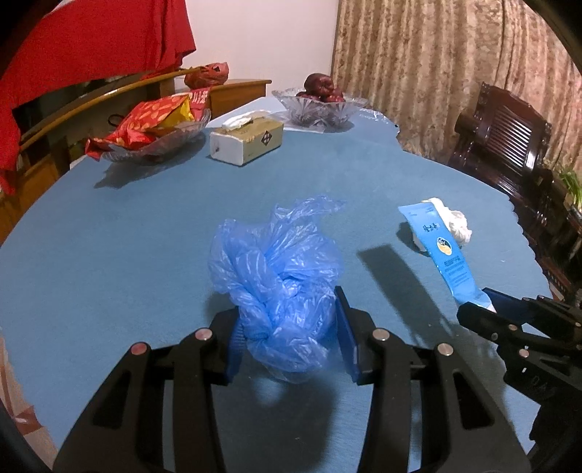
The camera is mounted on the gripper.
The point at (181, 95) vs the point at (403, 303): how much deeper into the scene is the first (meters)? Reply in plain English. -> Depth difference is 0.193 metres.
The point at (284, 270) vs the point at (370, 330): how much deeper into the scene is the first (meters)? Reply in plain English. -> Depth difference is 0.030 metres.
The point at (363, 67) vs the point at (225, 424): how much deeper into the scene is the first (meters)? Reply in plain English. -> Depth difference is 1.581 metres.
